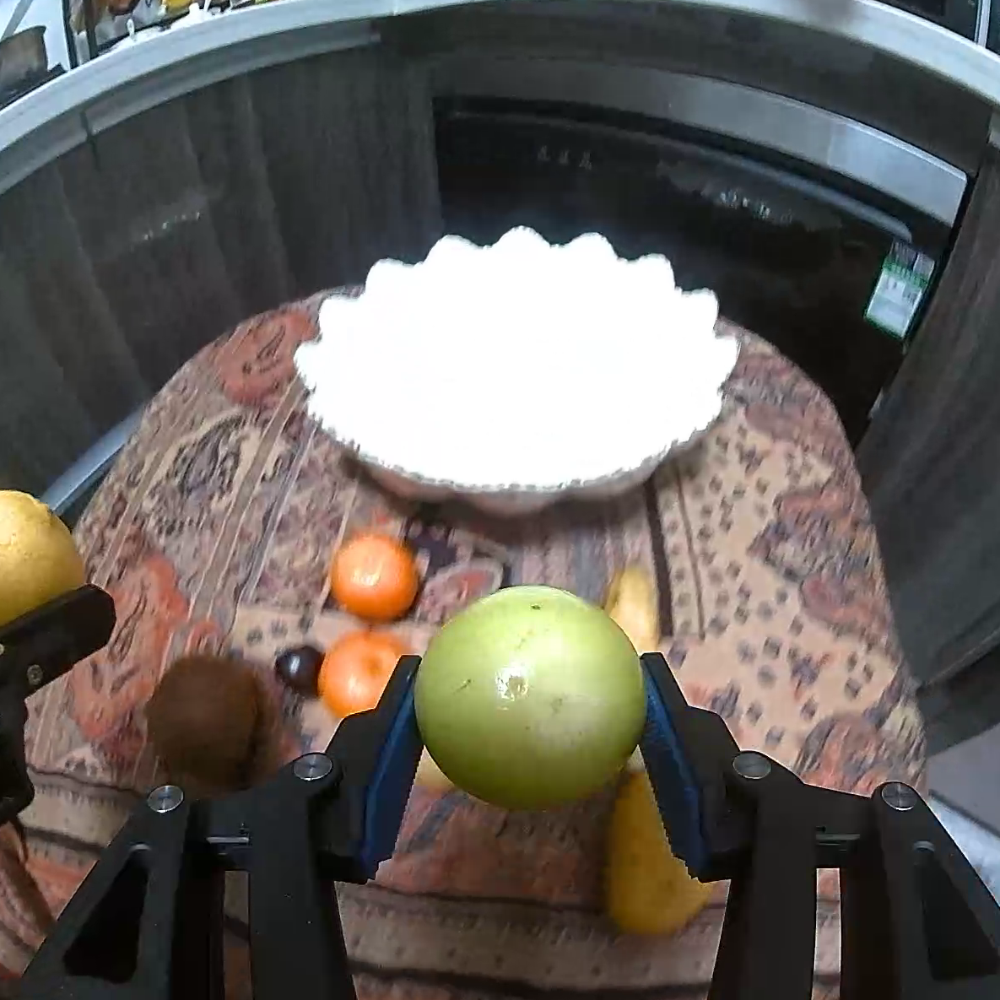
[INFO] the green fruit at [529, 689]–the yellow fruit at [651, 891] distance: 6 inches
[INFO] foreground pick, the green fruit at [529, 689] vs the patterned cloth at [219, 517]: the green fruit
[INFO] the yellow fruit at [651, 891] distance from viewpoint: 6 inches
